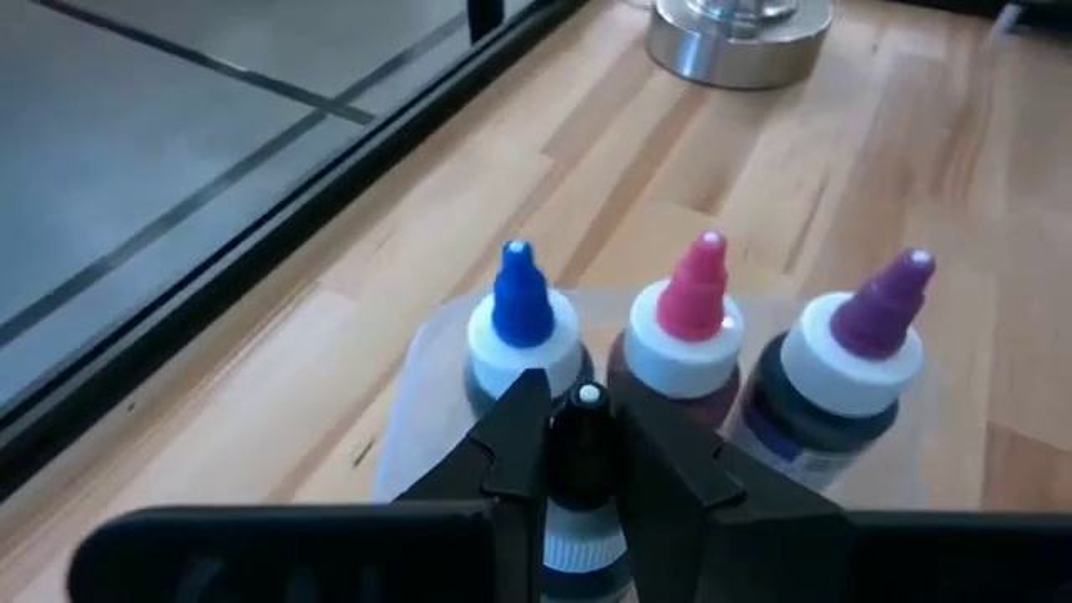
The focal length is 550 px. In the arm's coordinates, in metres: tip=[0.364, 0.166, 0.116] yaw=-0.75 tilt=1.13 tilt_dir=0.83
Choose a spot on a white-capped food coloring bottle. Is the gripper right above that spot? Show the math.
White-capped food coloring bottle: pixel (583, 444)
Where the gripper would land: (589, 402)
Gap right in the picture ≈ -0.002 m
Gap up in the picture ≈ -0.014 m
Picture right, in the arm's axes = (cos(yaw), sin(yaw)) = (cos(-0.75), sin(-0.75)) = (0.732, -0.682)
Picture up, in the arm's axes = (-sin(yaw), cos(yaw)) = (0.682, 0.732)
Move = gap right · picture right + gap up · picture up = -0.002 · (0.732, -0.682) + (-0.014) · (0.682, 0.732) = (-0.011, -0.009) m
New position = tip + move = (0.364, 0.166) + (-0.011, -0.009) = (0.353, 0.157) m
Length of the move = √((-0.011)² + (-0.009)²) = 0.014 m
Lined up (within 0.02 m)? 0.014 < 0.02, so yes
